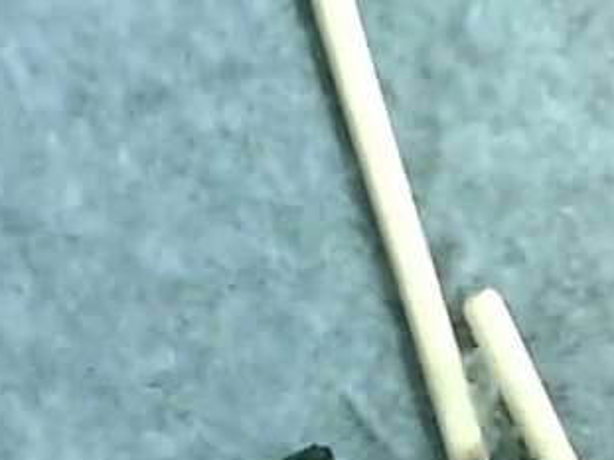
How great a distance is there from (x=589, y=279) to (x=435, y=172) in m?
0.03

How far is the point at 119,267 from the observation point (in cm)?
12.8

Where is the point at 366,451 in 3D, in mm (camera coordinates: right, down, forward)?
(9, 32, 129)

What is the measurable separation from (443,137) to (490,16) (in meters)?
0.02

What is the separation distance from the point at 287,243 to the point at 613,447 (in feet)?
0.19

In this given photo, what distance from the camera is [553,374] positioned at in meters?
0.13

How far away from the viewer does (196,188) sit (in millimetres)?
127

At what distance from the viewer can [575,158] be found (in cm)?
12.7

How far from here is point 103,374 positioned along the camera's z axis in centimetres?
12.8

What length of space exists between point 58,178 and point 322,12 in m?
0.04

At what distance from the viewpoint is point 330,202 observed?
0.13m

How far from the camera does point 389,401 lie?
5.05 inches

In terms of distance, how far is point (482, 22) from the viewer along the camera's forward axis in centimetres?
12.6

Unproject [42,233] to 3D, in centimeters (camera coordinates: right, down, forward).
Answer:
(-3.6, 0.1, 12.7)

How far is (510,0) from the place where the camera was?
12.6 centimetres

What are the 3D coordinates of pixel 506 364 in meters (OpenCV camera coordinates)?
(0.029, 0.019, 0.125)

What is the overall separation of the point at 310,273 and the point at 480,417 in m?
0.03
